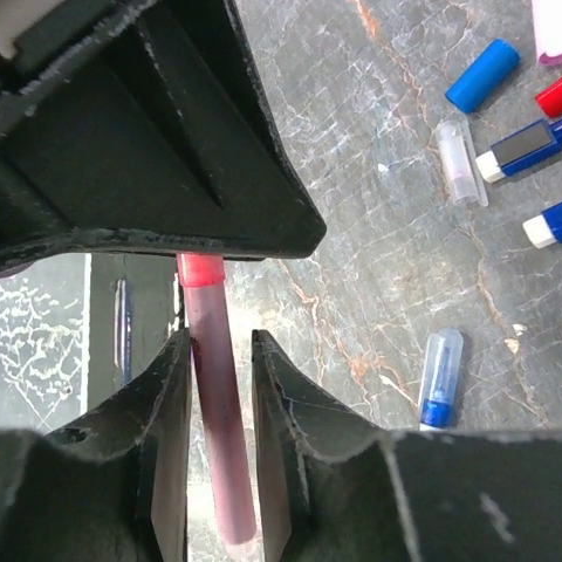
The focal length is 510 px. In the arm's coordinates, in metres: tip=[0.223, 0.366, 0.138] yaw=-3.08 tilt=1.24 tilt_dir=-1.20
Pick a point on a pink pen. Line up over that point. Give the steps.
Pink pen: at (200, 268)
Spot straight below the gripper: (405, 363)
Gap right in the picture: about 0.010 m (as if seen from straight overhead; perspective puts the point's pixel left of the landing spot)
Gap up in the picture: about 0.016 m
Picture right, in the arm's axes = (cos(yaw), sin(yaw)) = (cos(-3.08), sin(-3.08)) = (-0.998, -0.062)
Picture up, in the arm's axes = (-sin(yaw), cos(yaw)) = (0.062, -0.998)
Move = gap right * picture right + gap up * picture up = 0.010 * (-0.998, -0.062) + 0.016 * (0.062, -0.998) = (-0.009, -0.017) m
Goal = tip + move = (0.223, 0.366) + (-0.009, -0.017) = (0.214, 0.349) m
Length of the move = sqrt((-0.009)^2 + (-0.017)^2) = 0.019 m
Lined up before the move (within 0.02 m)? 0.019 < 0.02, so yes
